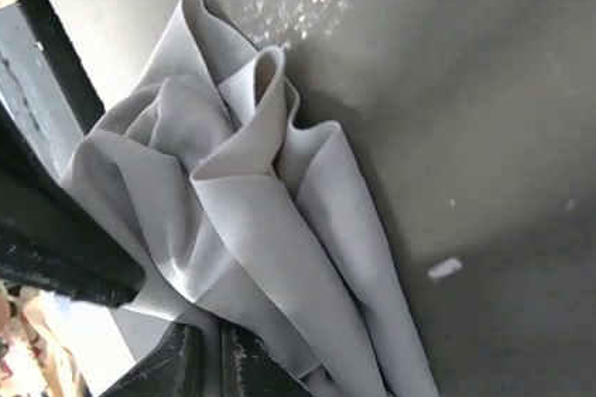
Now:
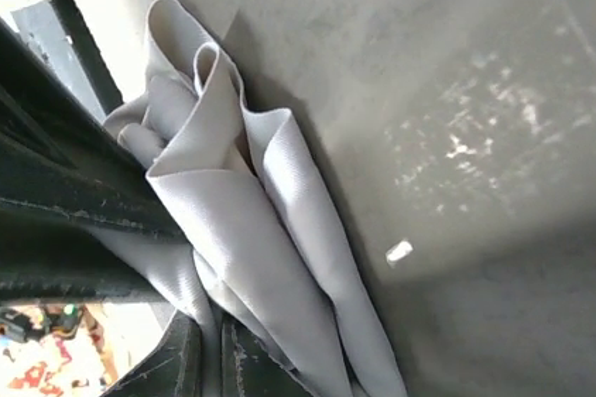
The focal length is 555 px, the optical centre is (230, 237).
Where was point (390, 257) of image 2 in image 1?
[433, 274]
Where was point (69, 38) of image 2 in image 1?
[40, 45]
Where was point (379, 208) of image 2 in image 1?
[426, 226]
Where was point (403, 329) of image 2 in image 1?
[438, 343]
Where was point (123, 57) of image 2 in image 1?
[113, 67]
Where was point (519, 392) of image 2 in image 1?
out of view
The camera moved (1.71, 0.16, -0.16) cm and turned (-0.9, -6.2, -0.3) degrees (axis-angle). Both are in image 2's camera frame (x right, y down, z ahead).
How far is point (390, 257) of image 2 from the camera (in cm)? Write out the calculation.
Same point in image 1: (433, 274)
Lens distortion: small
Without the rotation = (433, 274) rotated by (0.9, 6.2, 0.3) degrees = (504, 268)
Parallax in x = 504 - 390 = 114 px
Pixels from centre = 504 - 230 = 274 px
Depth = (focal length × move right - pixels from centre × move ahead) / parallax = (555 × 1.71 - 274 × (-0.16)) / 114 = (949.05 - (-43.84)) / 114 = 992.89 / 114 = 8.7 cm
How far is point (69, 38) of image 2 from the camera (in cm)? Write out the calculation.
Same point in image 1: (40, 45)
Lens distortion: small
Without the rotation = (40, 45) rotated by (0.9, 6.2, 0.3) degrees = (105, 40)
Parallax in x = 105 - 69 = 36 px
Pixels from centre = 105 - 230 = -125 px
Depth = (focal length × move right - pixels from centre × move ahead) / parallax = (555 × 1.71 - (-125) × (-0.16)) / 36 = (949.05 - 20) / 36 = 929.05 / 36 = 25.8 cm
